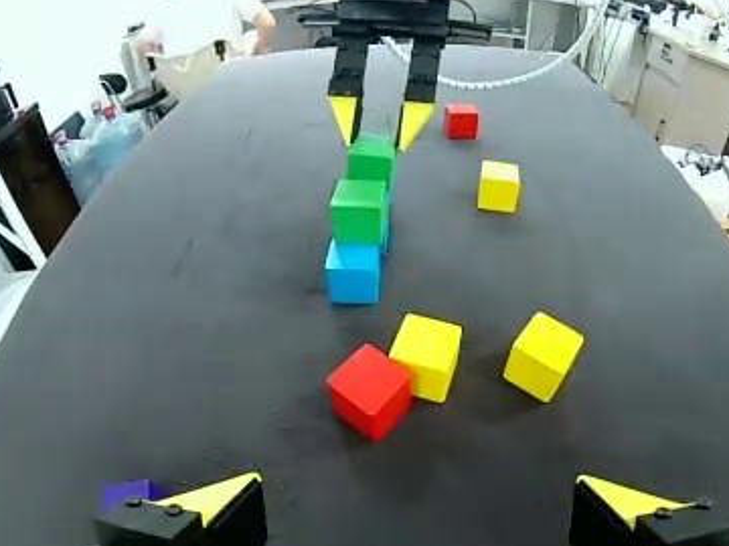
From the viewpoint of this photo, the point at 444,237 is 31 cm away.
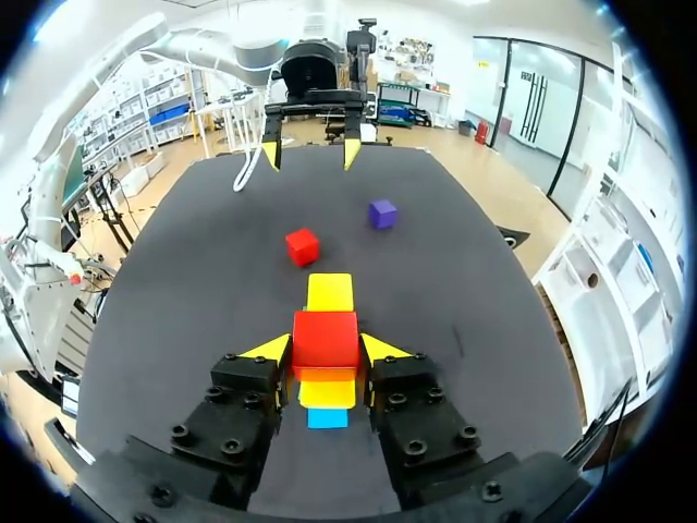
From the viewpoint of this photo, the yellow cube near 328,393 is 11 cm away.
